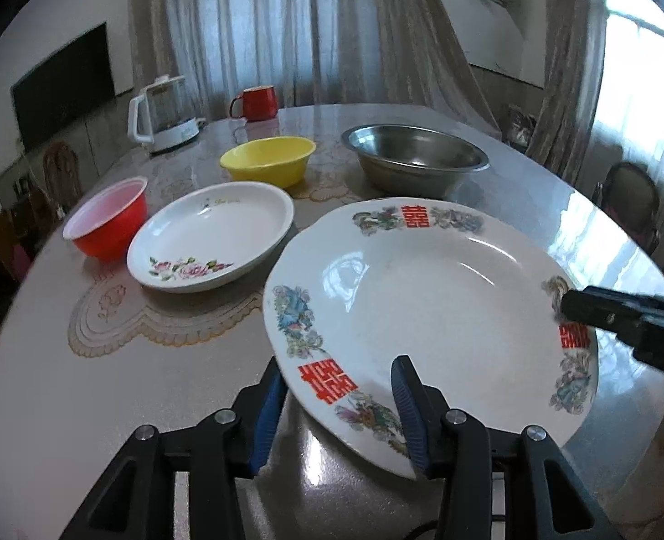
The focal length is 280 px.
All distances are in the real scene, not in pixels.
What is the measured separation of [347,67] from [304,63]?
0.276 metres

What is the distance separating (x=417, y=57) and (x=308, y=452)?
1978mm

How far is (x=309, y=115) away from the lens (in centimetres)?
63.6

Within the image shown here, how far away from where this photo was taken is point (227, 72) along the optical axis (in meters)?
1.340

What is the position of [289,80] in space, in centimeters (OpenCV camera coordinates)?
(-28.2, -122.8, 149.4)

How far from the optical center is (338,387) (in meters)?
0.110

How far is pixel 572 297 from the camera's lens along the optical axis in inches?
4.73

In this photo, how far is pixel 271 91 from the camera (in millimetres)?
593

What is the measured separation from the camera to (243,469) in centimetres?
5.8

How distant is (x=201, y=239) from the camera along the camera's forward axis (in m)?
0.247

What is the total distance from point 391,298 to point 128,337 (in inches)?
7.80

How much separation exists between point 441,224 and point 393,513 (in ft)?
0.640

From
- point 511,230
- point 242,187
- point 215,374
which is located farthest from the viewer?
point 242,187

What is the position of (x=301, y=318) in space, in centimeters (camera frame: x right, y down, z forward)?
(-1.5, 2.4, 13.6)

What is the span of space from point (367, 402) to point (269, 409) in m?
0.046

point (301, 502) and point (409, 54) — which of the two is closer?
point (301, 502)

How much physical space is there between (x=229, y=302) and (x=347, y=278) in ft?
0.291

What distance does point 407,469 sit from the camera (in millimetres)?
73

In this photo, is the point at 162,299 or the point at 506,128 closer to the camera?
the point at 162,299

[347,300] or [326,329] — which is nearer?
[326,329]

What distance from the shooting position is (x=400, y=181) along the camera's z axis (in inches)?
10.89

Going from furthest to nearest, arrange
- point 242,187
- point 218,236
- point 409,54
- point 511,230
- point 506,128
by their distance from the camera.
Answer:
point 506,128
point 409,54
point 242,187
point 218,236
point 511,230

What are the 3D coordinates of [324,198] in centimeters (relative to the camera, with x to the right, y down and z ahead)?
(-0.8, -7.9, 30.3)
